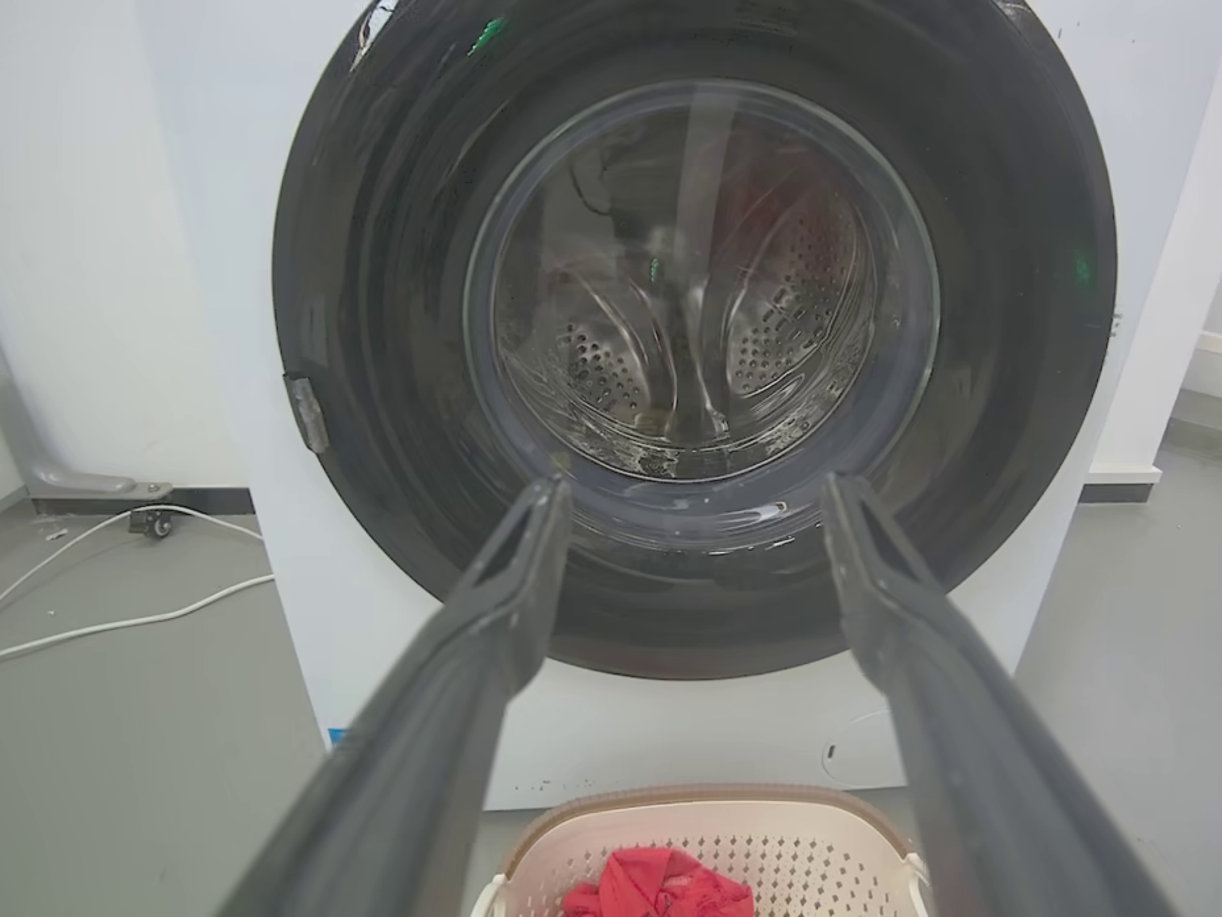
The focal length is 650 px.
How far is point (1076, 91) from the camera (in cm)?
33.1
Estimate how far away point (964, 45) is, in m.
0.321
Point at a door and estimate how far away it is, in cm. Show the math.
Location: (398, 262)
Endpoints: (279, 339), (1105, 339)
Span in pixels = 1105 - 279 = 826 px
Actual span ≈ 49.1 cm
Distance = focal length * actual span / span in pixels = 650 * 49.1 / 826 = 38.6 cm
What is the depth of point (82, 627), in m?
0.844
